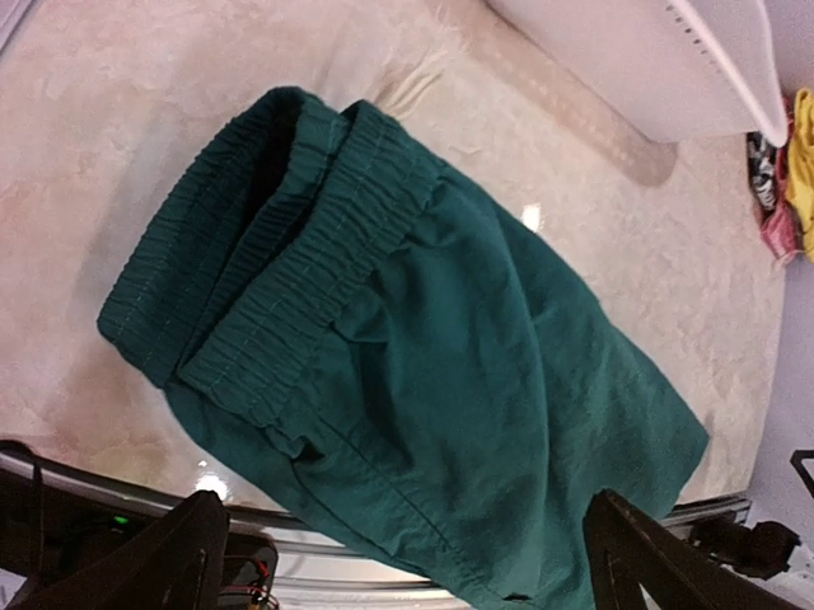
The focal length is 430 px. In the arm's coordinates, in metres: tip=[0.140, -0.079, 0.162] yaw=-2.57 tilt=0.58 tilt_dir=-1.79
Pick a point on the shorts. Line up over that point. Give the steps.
Shorts: pixel (420, 343)
Where the gripper would land: (298, 397)
Offset right in the picture ≈ 0.061 m
Offset up in the picture ≈ 0.025 m
Picture right, in the arm's axes = (cos(yaw), sin(yaw)) = (cos(-2.57), sin(-2.57)) = (-0.841, -0.541)
Picture up, in the arm's axes = (-sin(yaw), cos(yaw)) = (0.541, -0.841)
Move = offset right * picture right + offset up * picture up = 0.061 * (-0.841, -0.541) + 0.025 * (0.541, -0.841) = (-0.038, -0.054) m
Goal = tip + move = (0.140, -0.079) + (-0.038, -0.054) = (0.102, -0.133) m
Distance to move = sqrt((-0.038)^2 + (-0.054)^2) = 0.066 m
Lined up to begin with (within 0.02 m)? 0.066 >= 0.02, so no
